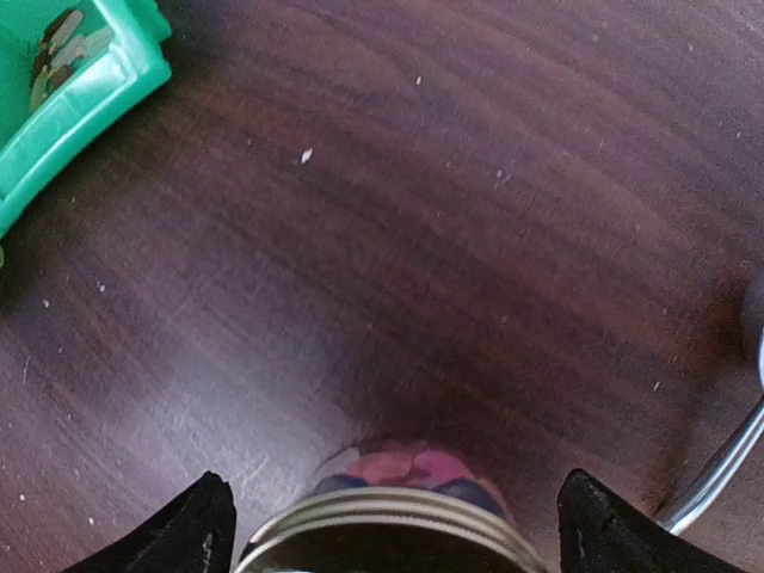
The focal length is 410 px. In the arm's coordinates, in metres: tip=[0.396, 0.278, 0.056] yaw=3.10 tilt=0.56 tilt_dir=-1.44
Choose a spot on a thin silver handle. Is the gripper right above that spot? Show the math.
Thin silver handle: at (681, 512)
Where the gripper would land: (394, 500)
Error right in the picture ≈ 0.103 m
Error up in the picture ≈ -0.030 m
Picture right, in the arm's axes = (cos(yaw), sin(yaw)) = (cos(3.10), sin(3.10)) = (-0.999, 0.042)
Picture up, in the arm's axes = (-sin(yaw), cos(yaw)) = (-0.042, -0.999)
Move = error right × picture right + error up × picture up = 0.103 × (-0.999, 0.042) + (-0.030) × (-0.042, -0.999) = (-0.102, 0.034) m
Target = tip + move = (0.396, 0.278) + (-0.102, 0.034) = (0.294, 0.312) m
Distance to move = √((-0.102)² + 0.034²) = 0.108 m
Lined up (within 0.02 m)? 0.108 ≥ 0.02, so no
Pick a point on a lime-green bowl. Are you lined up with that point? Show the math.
Lime-green bowl: at (112, 71)
Where the gripper would land: (394, 500)
Error right in the picture ≈ -0.111 m
Error up in the picture ≈ 0.146 m
Picture right, in the arm's axes = (cos(yaw), sin(yaw)) = (cos(3.10), sin(3.10)) = (-0.999, 0.042)
Picture up, in the arm's axes = (-sin(yaw), cos(yaw)) = (-0.042, -0.999)
Move = error right × picture right + error up × picture up = -0.111 × (-0.999, 0.042) + 0.146 × (-0.042, -0.999) = (0.105, -0.151) m
Target = tip + move = (0.396, 0.278) + (0.105, -0.151) = (0.501, 0.127) m
Distance to move = √(0.105² + (-0.151)²) = 0.184 m
Lined up (within 0.02 m)? 0.184 ≥ 0.02, so no
